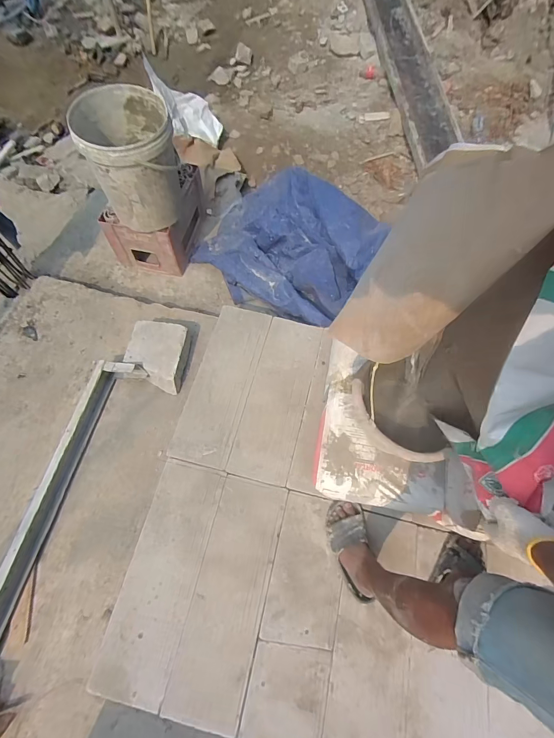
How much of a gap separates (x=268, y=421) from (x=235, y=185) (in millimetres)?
1494

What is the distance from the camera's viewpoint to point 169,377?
4.179 feet

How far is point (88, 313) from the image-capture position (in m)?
1.495

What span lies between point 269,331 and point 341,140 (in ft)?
5.516

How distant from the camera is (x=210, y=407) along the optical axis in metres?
1.215

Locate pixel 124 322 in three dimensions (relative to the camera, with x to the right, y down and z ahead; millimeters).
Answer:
(-622, -190, 1451)

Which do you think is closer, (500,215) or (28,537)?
(500,215)

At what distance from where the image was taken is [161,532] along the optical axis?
1037mm

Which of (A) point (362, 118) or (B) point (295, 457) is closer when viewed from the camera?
(B) point (295, 457)

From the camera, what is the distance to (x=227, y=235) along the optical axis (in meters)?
1.744

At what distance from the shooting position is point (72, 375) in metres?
1.371

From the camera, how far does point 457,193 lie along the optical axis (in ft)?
1.479

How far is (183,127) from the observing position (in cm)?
212.2

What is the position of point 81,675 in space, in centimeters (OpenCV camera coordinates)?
(-53.7, 84.0, 97.8)

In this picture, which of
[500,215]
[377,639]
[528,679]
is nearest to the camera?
[500,215]

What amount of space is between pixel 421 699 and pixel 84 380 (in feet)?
4.710

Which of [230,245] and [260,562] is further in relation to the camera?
[230,245]

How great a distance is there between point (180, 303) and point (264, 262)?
0.428m

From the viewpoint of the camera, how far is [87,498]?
1181 millimetres

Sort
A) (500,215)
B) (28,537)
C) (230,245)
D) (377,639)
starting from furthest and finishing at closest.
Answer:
1. (230,245)
2. (28,537)
3. (377,639)
4. (500,215)

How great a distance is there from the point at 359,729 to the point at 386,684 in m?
0.118

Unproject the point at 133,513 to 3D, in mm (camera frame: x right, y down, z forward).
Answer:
(-467, 470, 1161)

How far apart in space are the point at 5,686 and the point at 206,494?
0.716 metres
